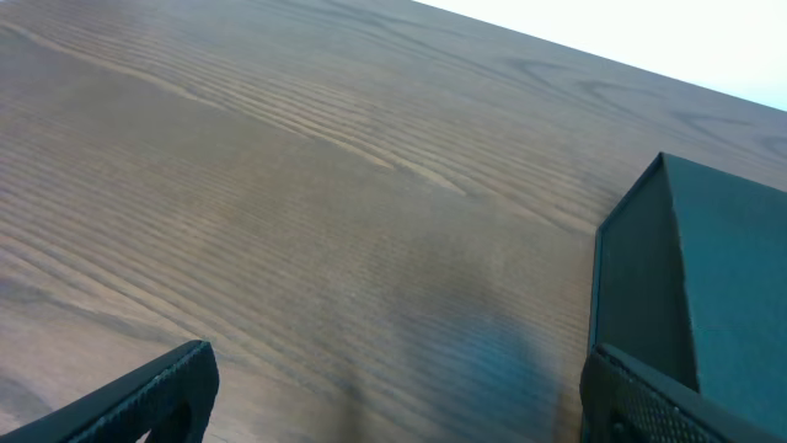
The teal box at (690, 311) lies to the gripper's right.
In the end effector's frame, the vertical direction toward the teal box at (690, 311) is down.
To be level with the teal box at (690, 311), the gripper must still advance 6cm.
